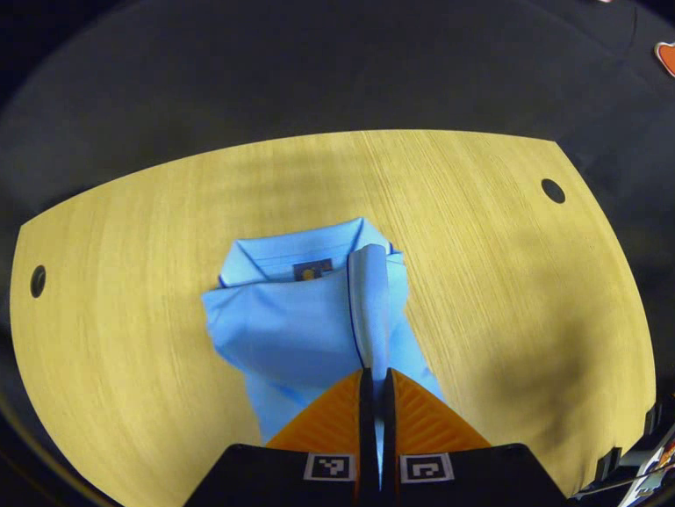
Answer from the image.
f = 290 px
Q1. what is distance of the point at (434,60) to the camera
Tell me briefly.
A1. The camera is 9 inches from the point at (434,60).

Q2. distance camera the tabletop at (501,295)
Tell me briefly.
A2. 11 inches or so.

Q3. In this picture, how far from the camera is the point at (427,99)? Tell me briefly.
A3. I'd say 12 inches.

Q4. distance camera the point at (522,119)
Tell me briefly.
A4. That's 13 inches.

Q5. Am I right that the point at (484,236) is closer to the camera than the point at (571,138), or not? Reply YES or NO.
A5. YES.

